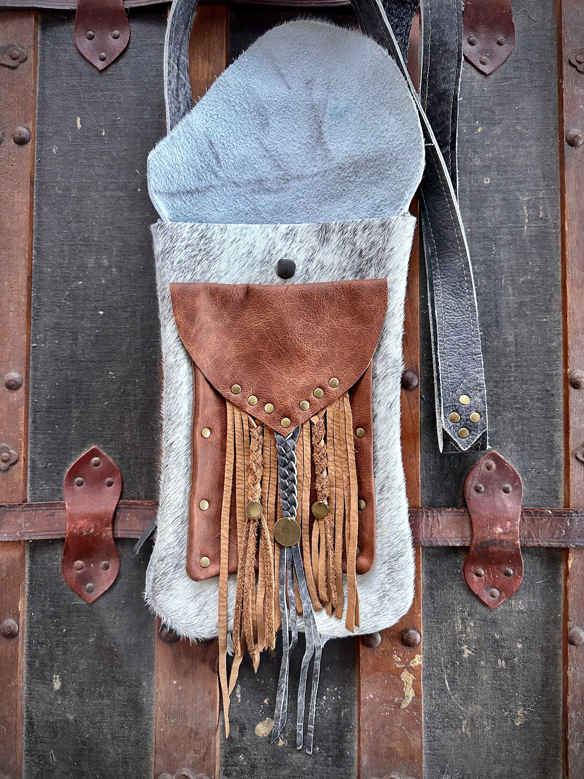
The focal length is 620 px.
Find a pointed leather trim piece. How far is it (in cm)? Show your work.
Position in the image: (280, 341)
Edges: (182, 341), (378, 340)
Span in the image = sqrt((378 - 182)**2 + (341 - 340)**2) = 196 px
Physical span ~ 12.1 cm
Depth = focal length * physical span / span in the image = 620 * 12.1 / 196 = 38.3 cm
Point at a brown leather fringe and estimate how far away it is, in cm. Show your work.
Position in the image: (224, 568)
Edges: (226, 736), (229, 404)
Span in the image = sqrt((229 - 226)**2 + (736 - 404)**2) = 332 px
Physical span ~ 20.2 cm
Depth = focal length * physical span / span in the image = 620 * 20.2 / 332 = 37.7 cm
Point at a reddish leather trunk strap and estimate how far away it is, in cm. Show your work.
Position in the image: (90, 524)
Edges: (89, 602), (93, 446)
Span in the image = sqrt((93 - 89)**2 + (602 - 446)**2) = 156 px
Physical span ~ 10.7 cm
Depth = focal length * physical span / span in the image = 620 * 10.7 / 156 = 42.5 cm
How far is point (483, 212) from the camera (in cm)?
43.4
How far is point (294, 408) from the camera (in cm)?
37.6
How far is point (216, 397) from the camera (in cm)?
38.5
